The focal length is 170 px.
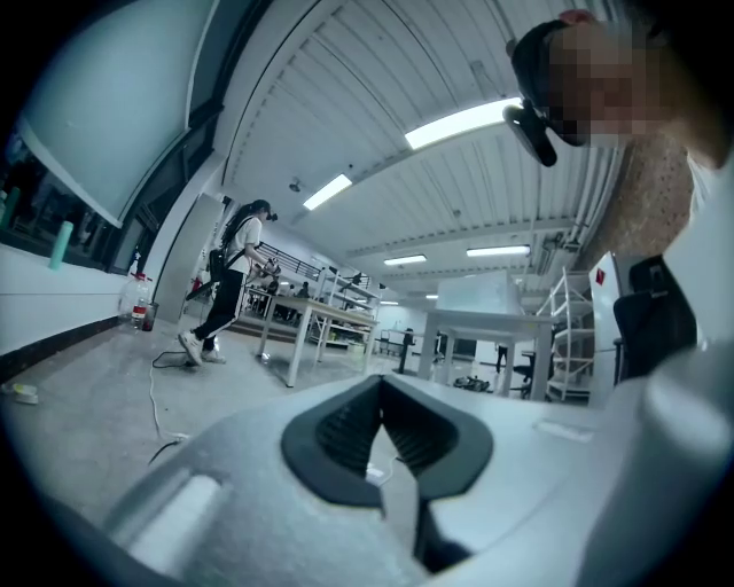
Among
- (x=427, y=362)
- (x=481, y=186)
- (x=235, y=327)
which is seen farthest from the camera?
(x=235, y=327)

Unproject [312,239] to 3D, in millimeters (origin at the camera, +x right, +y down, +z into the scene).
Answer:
(-1694, -1459, 4531)

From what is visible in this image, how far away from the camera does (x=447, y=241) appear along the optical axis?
10.448 feet

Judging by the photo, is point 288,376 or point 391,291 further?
point 391,291

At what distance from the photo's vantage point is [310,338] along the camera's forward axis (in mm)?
3982

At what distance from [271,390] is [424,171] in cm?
295.6

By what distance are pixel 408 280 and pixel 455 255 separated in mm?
1547

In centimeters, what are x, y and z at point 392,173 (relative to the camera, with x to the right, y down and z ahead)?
(26.1, -160.4, 207.1)

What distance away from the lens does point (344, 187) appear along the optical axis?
243.8 cm

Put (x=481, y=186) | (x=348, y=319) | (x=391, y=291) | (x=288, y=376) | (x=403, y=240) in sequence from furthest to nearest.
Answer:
1. (x=391, y=291)
2. (x=403, y=240)
3. (x=481, y=186)
4. (x=348, y=319)
5. (x=288, y=376)

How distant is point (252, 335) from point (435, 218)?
12.874 feet

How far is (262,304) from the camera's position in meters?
4.577

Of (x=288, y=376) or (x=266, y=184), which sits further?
(x=266, y=184)

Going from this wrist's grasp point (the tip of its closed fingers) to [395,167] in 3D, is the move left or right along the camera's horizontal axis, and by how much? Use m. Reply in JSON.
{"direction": "right", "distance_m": 0.270}

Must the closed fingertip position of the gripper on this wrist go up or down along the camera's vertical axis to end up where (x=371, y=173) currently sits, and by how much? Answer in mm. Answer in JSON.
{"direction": "up", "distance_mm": 1725}

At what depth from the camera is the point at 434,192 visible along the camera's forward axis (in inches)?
93.11

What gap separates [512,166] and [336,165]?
7.942 feet

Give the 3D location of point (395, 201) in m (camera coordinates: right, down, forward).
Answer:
(0.369, -1.550, 2.747)

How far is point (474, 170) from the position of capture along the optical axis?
1803 millimetres

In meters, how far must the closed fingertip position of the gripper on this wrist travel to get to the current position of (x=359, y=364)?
2.951

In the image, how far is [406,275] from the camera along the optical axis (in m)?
5.119

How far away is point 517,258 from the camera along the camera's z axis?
3.316 m

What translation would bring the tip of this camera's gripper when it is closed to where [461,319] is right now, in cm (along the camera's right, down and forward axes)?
(36.7, 6.6, 57.4)

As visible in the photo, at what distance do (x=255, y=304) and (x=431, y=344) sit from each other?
5.562 metres

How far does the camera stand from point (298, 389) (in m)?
1.193

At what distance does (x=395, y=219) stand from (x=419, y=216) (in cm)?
47.9

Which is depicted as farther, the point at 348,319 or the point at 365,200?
the point at 365,200
